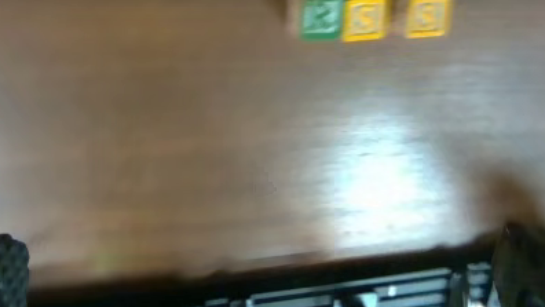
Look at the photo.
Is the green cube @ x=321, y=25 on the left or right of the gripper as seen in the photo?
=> I'm going with right.
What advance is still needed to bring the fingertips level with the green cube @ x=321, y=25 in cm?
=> 23.4 cm more.
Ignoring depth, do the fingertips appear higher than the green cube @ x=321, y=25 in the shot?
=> No.
